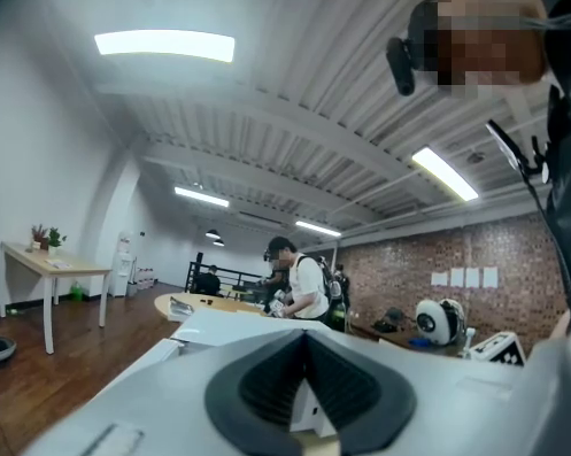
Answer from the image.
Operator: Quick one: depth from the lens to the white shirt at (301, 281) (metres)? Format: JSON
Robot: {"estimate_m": 1.27}
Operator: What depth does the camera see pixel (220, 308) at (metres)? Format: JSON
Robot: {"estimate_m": 1.41}
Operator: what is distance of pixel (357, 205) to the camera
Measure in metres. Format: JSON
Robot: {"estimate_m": 3.55}
